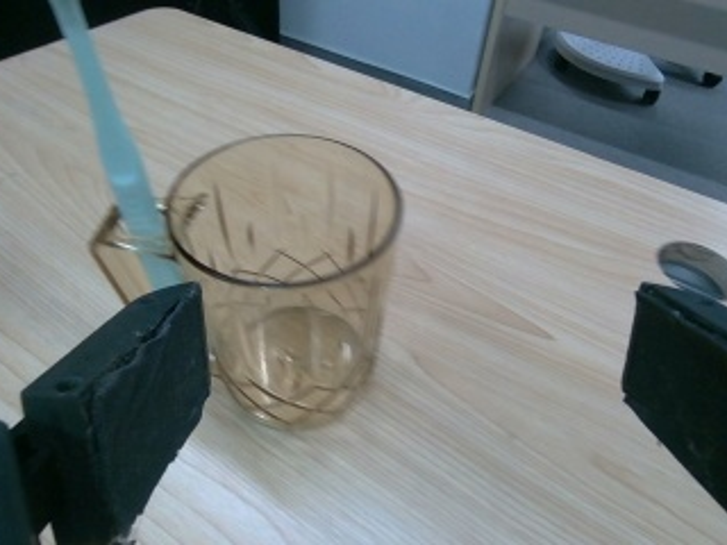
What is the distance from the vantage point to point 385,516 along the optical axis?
7.59 inches

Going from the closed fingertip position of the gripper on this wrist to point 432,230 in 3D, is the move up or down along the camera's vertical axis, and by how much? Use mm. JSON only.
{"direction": "up", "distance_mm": 35}

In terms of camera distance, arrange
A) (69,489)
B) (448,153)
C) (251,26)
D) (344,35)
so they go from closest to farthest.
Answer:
1. (69,489)
2. (448,153)
3. (251,26)
4. (344,35)

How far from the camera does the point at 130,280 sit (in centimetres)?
18.6

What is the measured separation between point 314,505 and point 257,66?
37.7cm

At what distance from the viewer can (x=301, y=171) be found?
0.655 feet

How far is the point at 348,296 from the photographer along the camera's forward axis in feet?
0.502

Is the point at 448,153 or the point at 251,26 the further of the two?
the point at 251,26

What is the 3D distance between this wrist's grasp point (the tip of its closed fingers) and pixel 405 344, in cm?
13.9

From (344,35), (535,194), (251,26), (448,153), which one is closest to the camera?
(535,194)

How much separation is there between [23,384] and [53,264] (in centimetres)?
7.4

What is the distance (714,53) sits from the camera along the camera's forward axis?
113.9cm

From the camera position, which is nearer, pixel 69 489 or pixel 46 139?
pixel 69 489

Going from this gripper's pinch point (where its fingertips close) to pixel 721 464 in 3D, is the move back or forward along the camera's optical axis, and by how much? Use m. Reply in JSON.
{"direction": "back", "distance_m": 0.039}

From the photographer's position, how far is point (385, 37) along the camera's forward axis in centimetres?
150.7

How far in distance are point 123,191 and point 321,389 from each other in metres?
0.101

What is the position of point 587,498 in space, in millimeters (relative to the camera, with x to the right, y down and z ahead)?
(93, 94, 201)

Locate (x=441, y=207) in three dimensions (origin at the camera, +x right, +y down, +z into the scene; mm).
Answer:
(52, -42, 323)

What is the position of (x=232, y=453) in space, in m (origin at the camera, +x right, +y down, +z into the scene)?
(-0.054, 0.076, 0.207)

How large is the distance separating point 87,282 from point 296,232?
123 millimetres

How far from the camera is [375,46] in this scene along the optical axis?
1.545m

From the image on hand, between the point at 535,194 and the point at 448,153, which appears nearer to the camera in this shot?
the point at 535,194

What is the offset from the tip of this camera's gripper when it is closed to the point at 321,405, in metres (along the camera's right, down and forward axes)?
(-0.028, 0.046, 0.092)

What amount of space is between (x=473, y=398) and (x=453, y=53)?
1.418 m

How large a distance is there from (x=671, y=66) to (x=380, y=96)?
78.07 inches

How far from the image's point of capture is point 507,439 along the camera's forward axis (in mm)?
217

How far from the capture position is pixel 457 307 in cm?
26.6
